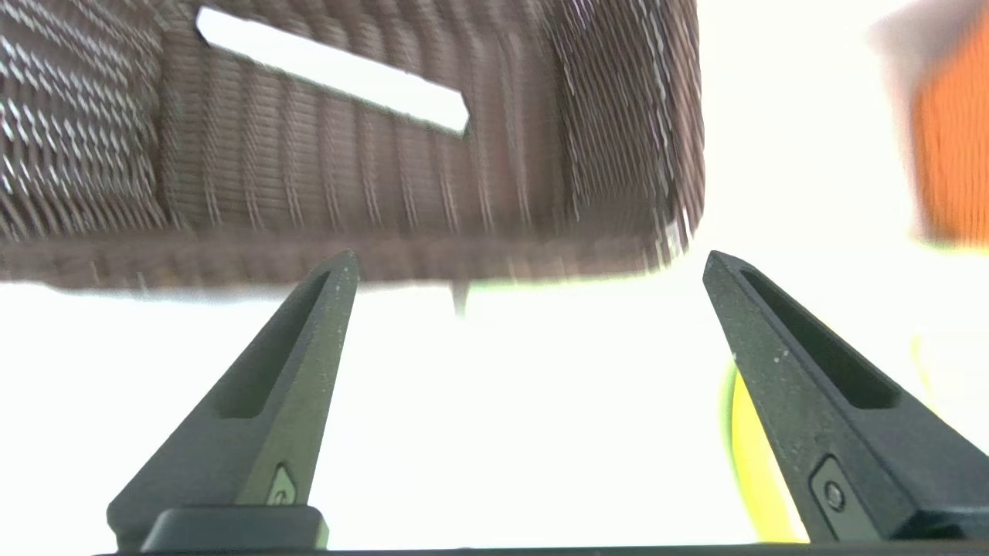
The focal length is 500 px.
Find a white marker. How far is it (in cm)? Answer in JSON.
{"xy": [332, 71], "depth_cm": 29.5}
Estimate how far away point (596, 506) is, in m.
0.286
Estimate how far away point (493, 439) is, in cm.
28.5
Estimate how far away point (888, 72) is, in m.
0.359
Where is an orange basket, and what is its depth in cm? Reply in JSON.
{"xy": [954, 147], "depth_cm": 32.6}
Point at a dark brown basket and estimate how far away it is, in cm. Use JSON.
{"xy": [603, 139], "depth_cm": 27.0}
